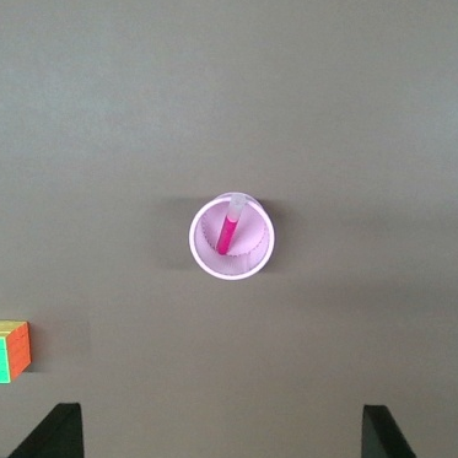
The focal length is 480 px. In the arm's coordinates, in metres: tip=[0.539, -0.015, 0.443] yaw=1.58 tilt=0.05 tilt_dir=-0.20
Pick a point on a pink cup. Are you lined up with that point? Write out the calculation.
Pink cup: pixel (251, 248)
Where the gripper would land: (247, 261)
Error right in the image ≈ 0.004 m
Error up in the image ≈ 0.010 m
Image right, in the arm's axes = (cos(yaw), sin(yaw)) = (cos(1.58), sin(1.58)) = (-0.009, 1.000)
Image up, in the arm's axes = (-sin(yaw), cos(yaw)) = (-1.000, -0.009)
Move = error right * image right + error up * image up = 0.004 * (-0.009, 1.000) + 0.010 * (-1.000, -0.009) = (-0.010, 0.004) m
Goal = tip + move = (0.539, -0.015) + (-0.010, 0.004) = (0.529, -0.011) m
Length of the move = sqrt((-0.010)^2 + 0.004^2) = 0.011 m
Lined up (within 0.02 m)? 0.011 < 0.02, so yes
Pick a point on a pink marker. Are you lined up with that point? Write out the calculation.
Pink marker: pixel (237, 199)
Where the gripper would land: (247, 261)
Error right in the image ≈ -0.007 m
Error up in the image ≈ 0.073 m
Image right, in the arm's axes = (cos(yaw), sin(yaw)) = (cos(1.58), sin(1.58)) = (-0.009, 1.000)
Image up, in the arm's axes = (-sin(yaw), cos(yaw)) = (-1.000, -0.009)
Move = error right * image right + error up * image up = -0.007 * (-0.009, 1.000) + 0.073 * (-1.000, -0.009) = (-0.073, -0.008) m
Goal = tip + move = (0.539, -0.015) + (-0.073, -0.008) = (0.466, -0.023) m
Length of the move = sqrt((-0.073)^2 + (-0.008)^2) = 0.073 m
Lined up (within 0.02 m)? 0.073 >= 0.02, so no
